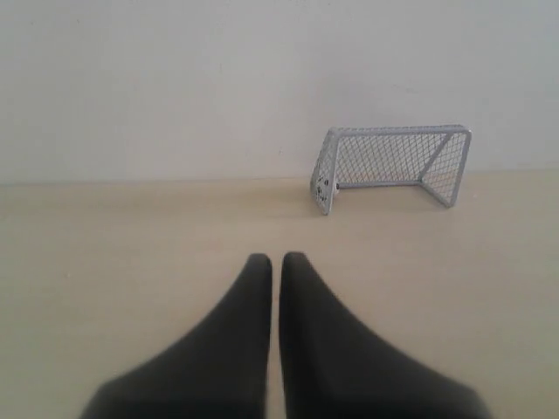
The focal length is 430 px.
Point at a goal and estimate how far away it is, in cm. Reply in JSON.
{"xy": [393, 163], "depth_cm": 69.6}
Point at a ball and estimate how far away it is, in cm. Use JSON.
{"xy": [324, 187], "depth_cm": 61.2}
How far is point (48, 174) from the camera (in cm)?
65.6
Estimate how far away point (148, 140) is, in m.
0.650
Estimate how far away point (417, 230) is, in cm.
57.3
